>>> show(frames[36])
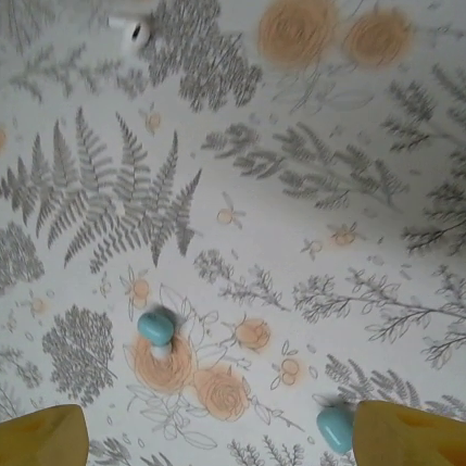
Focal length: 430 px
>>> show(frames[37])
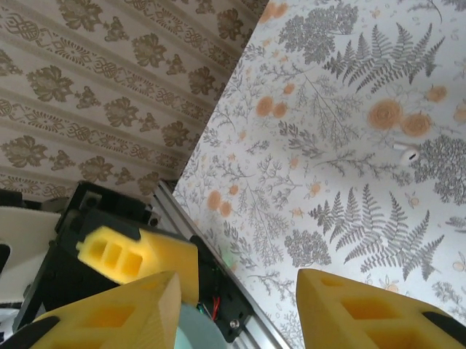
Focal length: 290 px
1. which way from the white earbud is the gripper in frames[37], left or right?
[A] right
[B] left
B
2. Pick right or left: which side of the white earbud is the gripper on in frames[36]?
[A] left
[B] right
B
